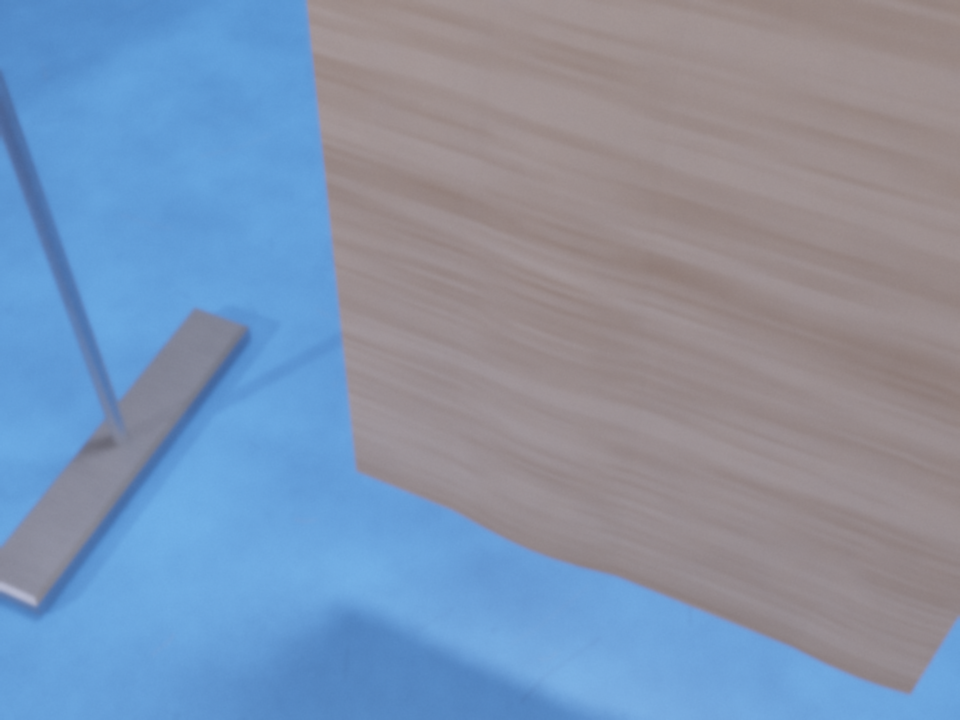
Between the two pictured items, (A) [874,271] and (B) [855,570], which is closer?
(A) [874,271]

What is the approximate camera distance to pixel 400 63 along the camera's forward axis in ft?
0.98

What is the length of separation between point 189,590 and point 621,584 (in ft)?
0.57

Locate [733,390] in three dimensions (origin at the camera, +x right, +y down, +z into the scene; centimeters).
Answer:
(6.7, 0.8, 32.9)

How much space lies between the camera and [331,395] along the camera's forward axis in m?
0.56

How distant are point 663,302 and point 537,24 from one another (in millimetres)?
82

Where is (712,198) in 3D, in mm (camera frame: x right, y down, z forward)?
(54, -37, 287)

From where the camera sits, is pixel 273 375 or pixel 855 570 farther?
pixel 273 375

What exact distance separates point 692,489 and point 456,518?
0.17 m

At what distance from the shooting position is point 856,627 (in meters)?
0.38

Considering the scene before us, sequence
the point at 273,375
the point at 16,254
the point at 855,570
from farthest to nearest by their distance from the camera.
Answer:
the point at 16,254 → the point at 273,375 → the point at 855,570

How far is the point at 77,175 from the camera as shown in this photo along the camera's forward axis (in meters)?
0.66

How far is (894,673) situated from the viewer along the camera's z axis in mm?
387

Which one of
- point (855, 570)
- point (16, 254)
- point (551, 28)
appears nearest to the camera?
point (551, 28)

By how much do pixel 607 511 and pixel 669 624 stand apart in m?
0.12

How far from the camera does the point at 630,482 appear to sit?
1.241 ft

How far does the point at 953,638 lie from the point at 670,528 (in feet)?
0.57

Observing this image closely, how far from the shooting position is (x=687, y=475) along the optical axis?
1.192 ft

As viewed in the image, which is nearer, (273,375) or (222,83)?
(273,375)

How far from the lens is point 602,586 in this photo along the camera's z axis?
503 millimetres

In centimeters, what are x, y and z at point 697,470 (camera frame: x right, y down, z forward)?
(6.3, 3.2, 36.0)

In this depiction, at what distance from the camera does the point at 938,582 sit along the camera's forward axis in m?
0.35

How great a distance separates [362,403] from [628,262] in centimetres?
13.2
